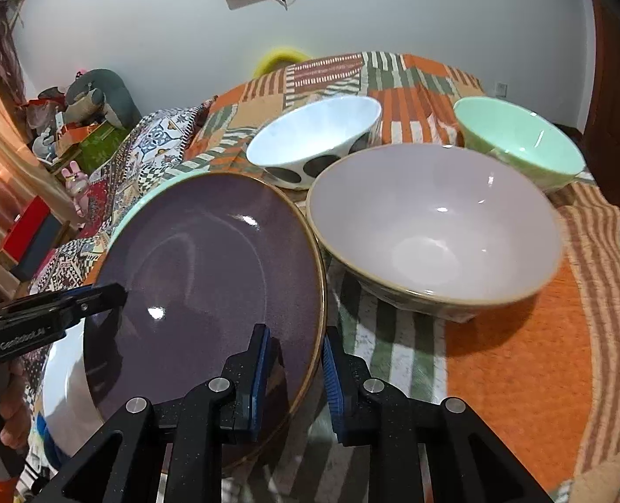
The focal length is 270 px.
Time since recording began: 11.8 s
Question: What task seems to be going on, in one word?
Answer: Grasping

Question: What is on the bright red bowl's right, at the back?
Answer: That back-right bowl is green; no bright red bowl is visible.

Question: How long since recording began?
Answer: 11.8 seconds

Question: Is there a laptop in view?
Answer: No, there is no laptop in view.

Question: The pink bowl at 435,228 is how far from the spot at 442,263 in cm?
Answer: 3.2 cm

